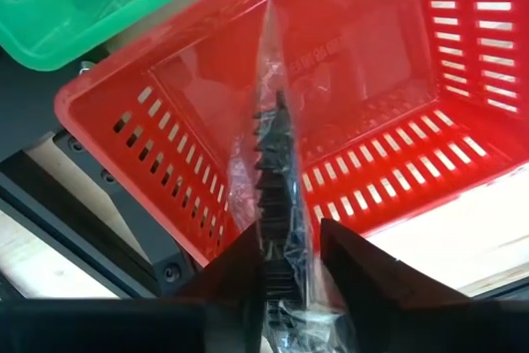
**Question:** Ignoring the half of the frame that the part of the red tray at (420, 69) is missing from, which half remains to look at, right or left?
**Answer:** right

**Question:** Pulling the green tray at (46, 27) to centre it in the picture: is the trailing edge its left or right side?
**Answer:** left

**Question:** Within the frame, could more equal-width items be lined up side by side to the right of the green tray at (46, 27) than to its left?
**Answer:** yes

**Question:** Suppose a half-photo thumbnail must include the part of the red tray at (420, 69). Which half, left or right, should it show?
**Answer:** right

